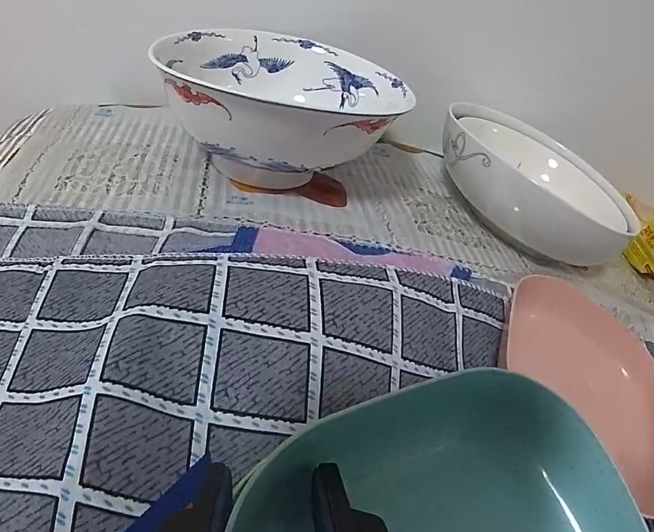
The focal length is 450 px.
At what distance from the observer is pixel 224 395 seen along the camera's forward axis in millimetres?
159

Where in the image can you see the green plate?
(239, 491)

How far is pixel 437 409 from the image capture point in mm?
137

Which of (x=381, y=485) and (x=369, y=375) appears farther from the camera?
(x=369, y=375)

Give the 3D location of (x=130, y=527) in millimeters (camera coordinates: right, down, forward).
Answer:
(-60, 78, 109)

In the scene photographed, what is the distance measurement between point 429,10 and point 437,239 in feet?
0.748

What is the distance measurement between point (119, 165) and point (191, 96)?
3.40 inches

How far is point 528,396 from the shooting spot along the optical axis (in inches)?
5.65

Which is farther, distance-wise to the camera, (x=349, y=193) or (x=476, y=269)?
(x=349, y=193)

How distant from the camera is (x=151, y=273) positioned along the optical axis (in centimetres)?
19.3

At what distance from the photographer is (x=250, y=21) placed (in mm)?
347

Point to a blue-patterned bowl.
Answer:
[279,100]

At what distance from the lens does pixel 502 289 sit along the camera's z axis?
266mm

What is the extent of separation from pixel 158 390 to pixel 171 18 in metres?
0.331

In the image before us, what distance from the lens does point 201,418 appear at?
15.0 centimetres

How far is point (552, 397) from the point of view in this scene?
0.468ft

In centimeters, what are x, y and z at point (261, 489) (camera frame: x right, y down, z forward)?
(-1.5, 5.3, 9.6)

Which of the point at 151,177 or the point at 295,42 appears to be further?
the point at 295,42

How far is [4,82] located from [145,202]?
246 mm
